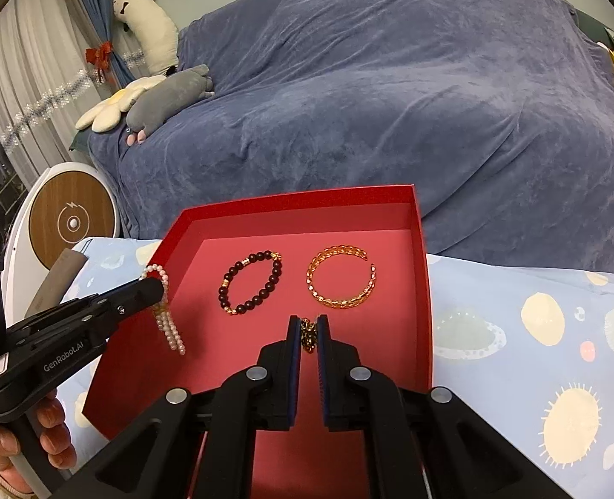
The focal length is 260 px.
Prompt: Say the depth of point <385, 238>. No need to be exact.
Response: 226 mm.

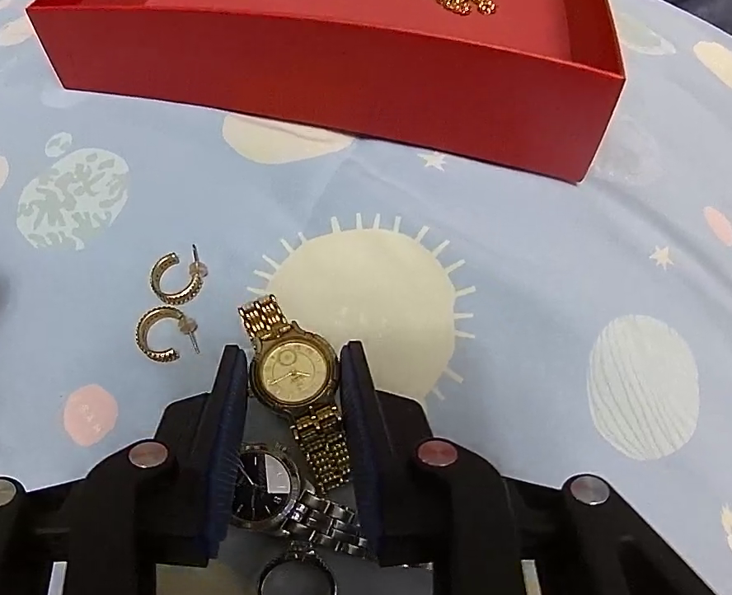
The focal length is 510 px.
Prompt: Say the depth of the gold watch at pixel <295, 380>. No need to be exact.
Response: 121 mm.

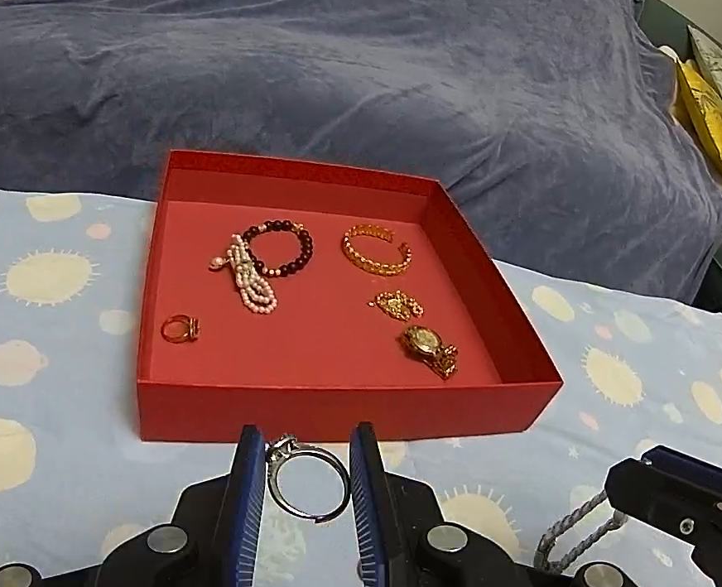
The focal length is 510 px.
Prompt: Say the depth of the shallow red tray at pixel <341, 409>. No need to be exact.
Response: 253 mm.

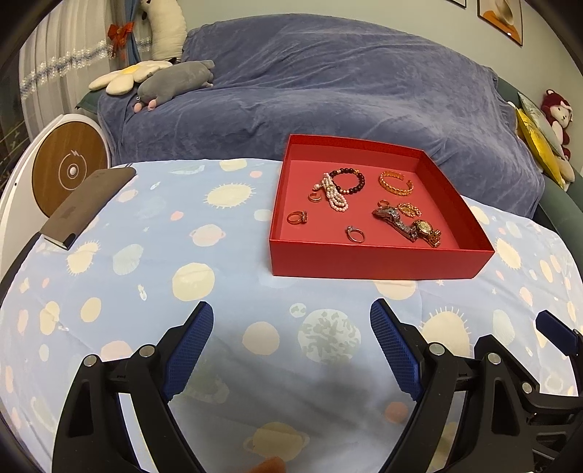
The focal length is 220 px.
Prompt: Say the depth of the light blue planet-print cloth at pixel <182, 255>. No need to be exact.
Response: 224 mm.

